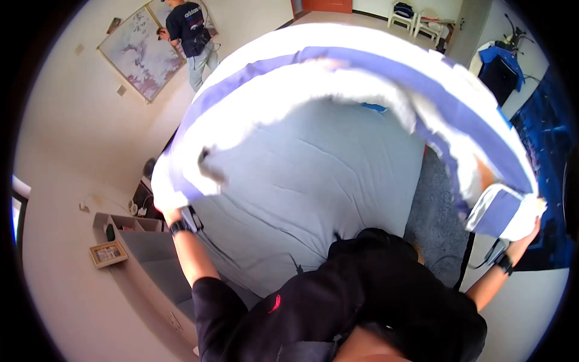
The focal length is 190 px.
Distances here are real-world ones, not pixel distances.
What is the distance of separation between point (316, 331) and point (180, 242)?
373 millimetres

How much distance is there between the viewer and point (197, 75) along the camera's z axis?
136.6 centimetres

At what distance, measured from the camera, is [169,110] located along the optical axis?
1.440 meters

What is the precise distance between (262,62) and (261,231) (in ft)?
2.758

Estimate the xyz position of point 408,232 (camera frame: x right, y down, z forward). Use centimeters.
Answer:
(90.9, 31.2, 127.2)

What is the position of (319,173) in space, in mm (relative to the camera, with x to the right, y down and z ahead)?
(137, -119, 1055)

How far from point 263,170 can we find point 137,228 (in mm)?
956

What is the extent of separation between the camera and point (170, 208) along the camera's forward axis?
0.405 metres

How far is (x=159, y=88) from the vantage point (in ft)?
4.302

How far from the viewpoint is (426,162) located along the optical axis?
1.304 meters

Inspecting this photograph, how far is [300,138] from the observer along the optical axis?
1.100m

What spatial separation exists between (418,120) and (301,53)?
0.365 metres

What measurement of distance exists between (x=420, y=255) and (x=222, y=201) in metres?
1.304

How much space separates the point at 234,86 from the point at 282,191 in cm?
74.7

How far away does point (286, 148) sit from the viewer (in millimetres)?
1107

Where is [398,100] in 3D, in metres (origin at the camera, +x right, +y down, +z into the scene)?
(0.181, -0.166, 0.261)

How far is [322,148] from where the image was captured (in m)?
1.072

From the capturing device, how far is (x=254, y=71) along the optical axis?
0.358 m
